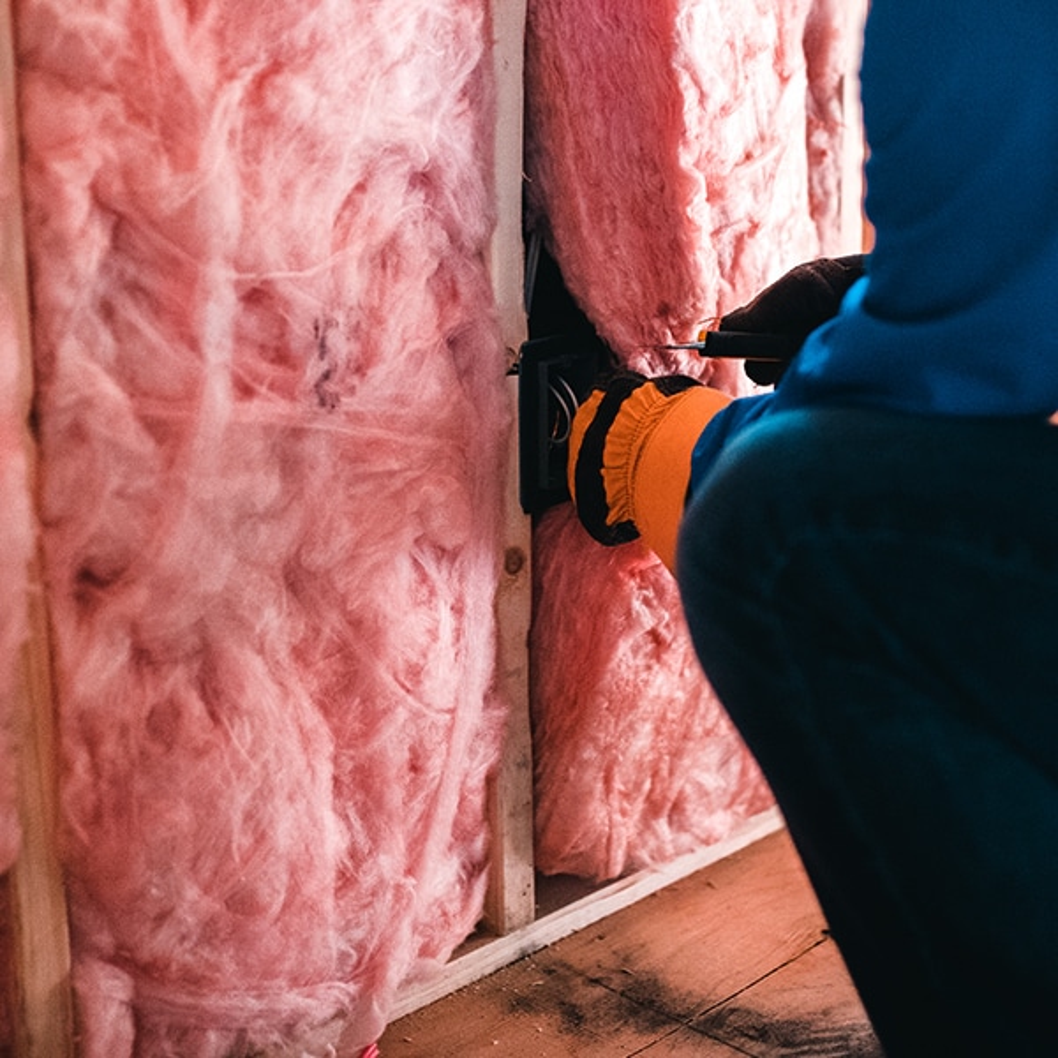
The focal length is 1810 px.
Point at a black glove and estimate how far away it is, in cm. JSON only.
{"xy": [794, 307], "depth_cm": 158.5}
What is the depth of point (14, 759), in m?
1.390
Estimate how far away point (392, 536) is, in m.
1.557
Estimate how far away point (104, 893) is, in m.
1.439
